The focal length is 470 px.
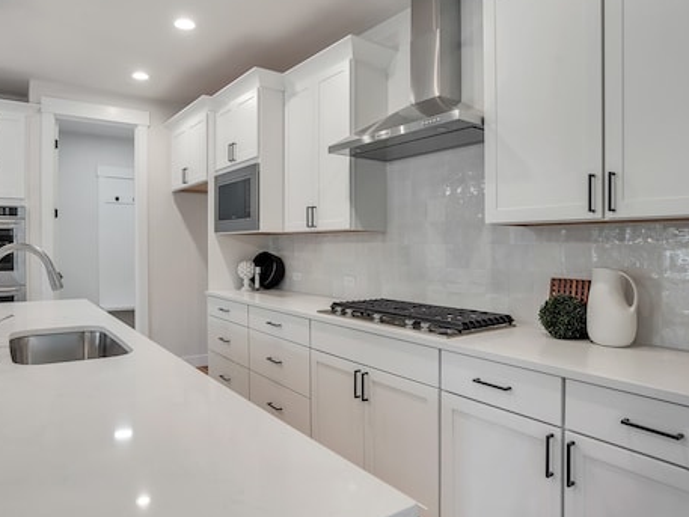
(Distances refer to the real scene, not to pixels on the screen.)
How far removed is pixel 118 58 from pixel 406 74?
2.18m

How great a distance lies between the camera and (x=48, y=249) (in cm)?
379

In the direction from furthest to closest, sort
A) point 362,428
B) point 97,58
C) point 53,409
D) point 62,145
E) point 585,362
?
point 62,145 > point 97,58 > point 362,428 > point 585,362 > point 53,409

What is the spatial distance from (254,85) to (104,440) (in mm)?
2824

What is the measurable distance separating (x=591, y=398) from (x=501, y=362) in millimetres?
283

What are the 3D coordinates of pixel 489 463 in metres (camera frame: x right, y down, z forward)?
(0.50, 0.73, 1.73)

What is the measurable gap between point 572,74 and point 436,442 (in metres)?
1.46

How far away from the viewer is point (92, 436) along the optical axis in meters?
0.81

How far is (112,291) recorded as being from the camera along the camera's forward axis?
18.4ft

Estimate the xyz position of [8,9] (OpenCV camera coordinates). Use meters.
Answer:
(-2.01, -1.49, 2.55)

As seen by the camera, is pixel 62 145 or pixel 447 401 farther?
pixel 62 145

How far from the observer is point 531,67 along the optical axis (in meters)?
1.88

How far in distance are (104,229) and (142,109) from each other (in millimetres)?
1932

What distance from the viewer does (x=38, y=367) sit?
1.24 m

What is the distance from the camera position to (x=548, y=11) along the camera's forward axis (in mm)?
1829

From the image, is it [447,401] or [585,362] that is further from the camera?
[447,401]

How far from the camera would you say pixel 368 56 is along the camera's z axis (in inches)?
108

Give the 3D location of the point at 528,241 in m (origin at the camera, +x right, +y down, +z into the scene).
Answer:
(0.82, -0.08, 2.22)

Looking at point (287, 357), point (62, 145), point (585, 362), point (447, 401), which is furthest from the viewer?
point (62, 145)

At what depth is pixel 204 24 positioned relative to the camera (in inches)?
113

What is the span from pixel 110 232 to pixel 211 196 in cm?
262

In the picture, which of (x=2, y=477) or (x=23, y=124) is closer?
(x=2, y=477)

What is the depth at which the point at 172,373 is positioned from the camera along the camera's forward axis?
1.24 meters
